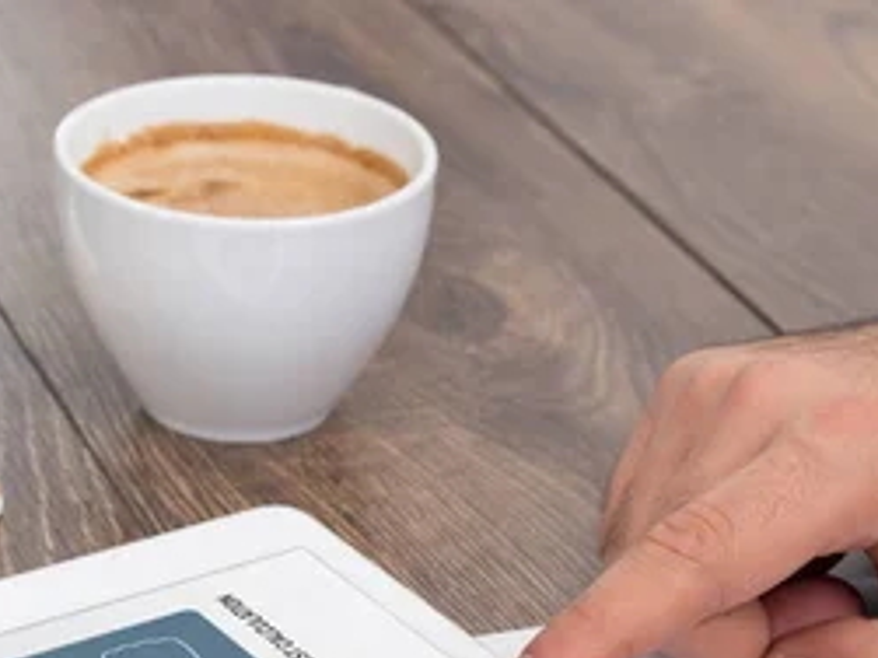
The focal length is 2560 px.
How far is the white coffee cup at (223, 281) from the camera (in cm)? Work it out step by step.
Edges: (57, 224), (432, 224)
Actual size: about 13.4 cm
Size in pixels = 432 - 57 = 375 px
Depth = focal length * actual size / size in pixels = 2560 * 13.4 / 375 = 91.5 cm
